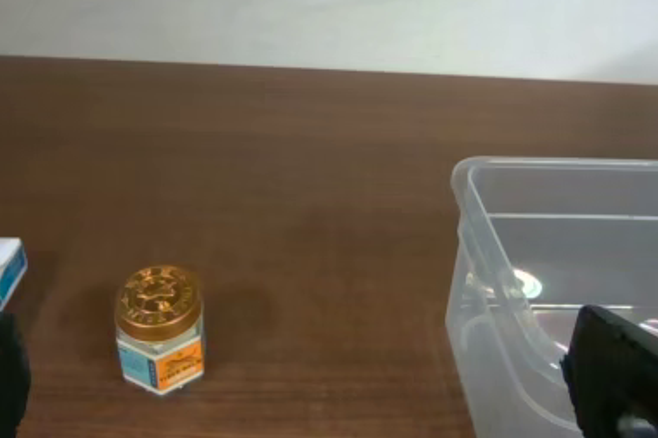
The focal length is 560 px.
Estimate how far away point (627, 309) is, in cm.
33.0
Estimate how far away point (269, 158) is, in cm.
46.4
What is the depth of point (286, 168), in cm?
45.2
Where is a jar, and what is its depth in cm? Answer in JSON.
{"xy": [160, 331], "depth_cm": 25.1}
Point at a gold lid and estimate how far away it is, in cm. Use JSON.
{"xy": [160, 293], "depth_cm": 26.2}
